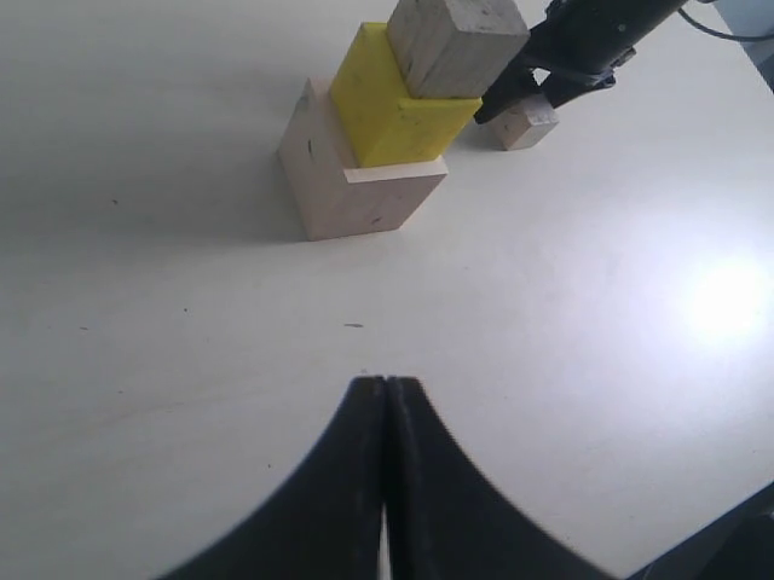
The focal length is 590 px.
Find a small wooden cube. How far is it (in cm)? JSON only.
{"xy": [527, 121], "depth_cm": 52.6}
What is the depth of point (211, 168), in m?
0.42
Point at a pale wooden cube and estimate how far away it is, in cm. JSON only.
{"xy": [345, 198], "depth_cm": 38.3}
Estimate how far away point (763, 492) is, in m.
0.50
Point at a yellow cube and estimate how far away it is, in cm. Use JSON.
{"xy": [393, 127], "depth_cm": 34.5}
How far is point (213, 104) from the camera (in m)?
0.45
